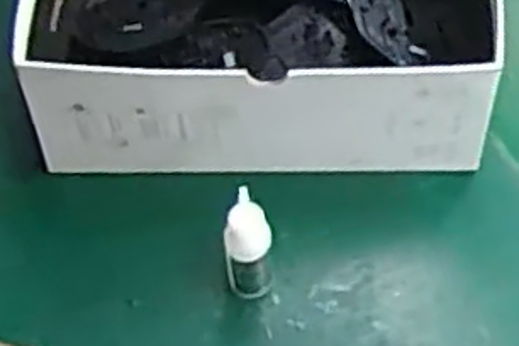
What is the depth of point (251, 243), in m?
0.457
